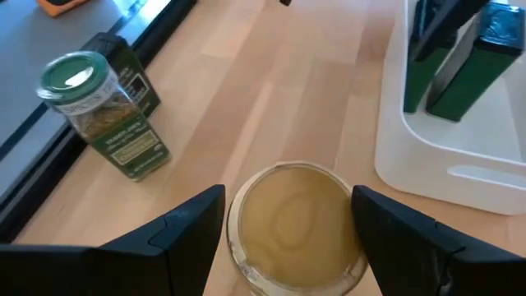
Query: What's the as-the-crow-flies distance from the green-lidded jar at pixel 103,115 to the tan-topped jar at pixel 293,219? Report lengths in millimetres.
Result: Straight line: 147 mm.
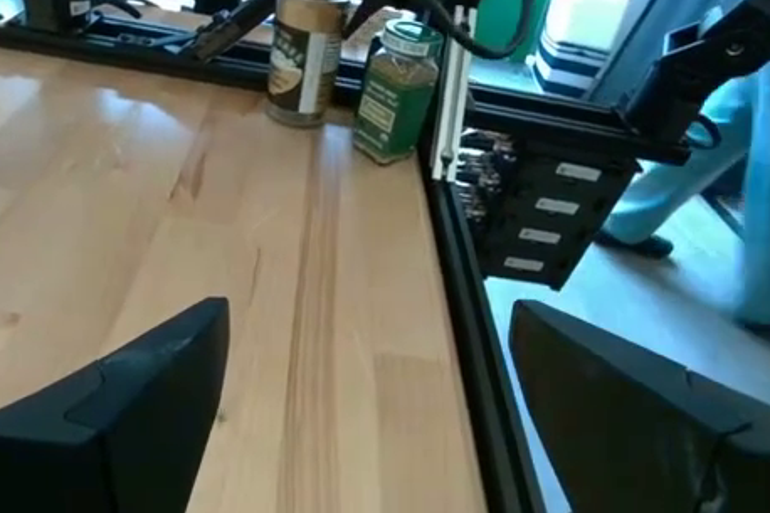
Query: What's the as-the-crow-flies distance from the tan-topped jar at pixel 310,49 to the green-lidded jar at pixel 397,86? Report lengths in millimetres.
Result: Straight line: 77 mm.
